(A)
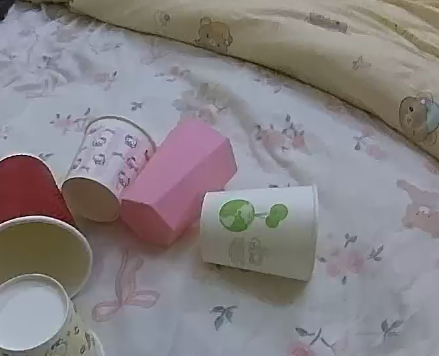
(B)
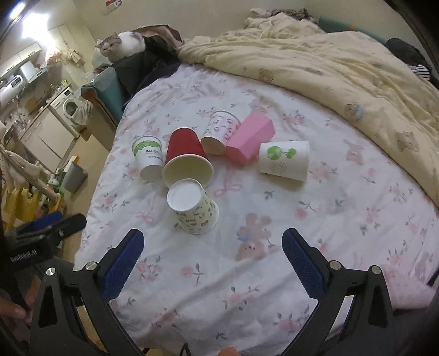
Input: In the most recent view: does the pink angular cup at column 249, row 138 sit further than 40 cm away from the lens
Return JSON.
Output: {"result": false}
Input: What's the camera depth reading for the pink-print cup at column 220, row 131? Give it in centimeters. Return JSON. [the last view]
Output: {"result_cm": 30.2}
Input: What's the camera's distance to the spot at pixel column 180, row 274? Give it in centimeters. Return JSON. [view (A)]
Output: {"result_cm": 29.7}
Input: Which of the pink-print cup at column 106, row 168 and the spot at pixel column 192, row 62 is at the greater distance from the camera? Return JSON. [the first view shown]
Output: {"result": "spot at pixel column 192, row 62"}
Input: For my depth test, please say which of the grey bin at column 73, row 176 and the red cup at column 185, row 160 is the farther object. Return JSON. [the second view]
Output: {"result": "grey bin"}
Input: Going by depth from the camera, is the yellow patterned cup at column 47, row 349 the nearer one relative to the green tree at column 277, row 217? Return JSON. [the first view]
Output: {"result": true}
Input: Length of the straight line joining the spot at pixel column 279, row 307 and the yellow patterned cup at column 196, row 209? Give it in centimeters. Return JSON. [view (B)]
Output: {"result_cm": 17.5}
